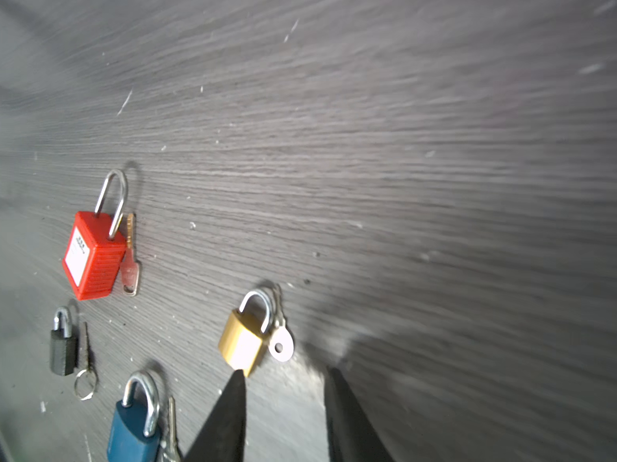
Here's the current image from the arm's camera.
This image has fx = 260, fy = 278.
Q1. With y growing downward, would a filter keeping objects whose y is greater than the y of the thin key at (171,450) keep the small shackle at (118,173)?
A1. no

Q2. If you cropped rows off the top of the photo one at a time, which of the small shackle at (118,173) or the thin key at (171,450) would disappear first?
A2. the small shackle

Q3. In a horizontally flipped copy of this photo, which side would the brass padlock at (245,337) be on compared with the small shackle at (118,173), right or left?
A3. left

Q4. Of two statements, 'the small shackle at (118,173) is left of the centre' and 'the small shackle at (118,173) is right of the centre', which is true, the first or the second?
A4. the first

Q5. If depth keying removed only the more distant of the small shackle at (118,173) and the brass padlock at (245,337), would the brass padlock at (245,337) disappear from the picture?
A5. no

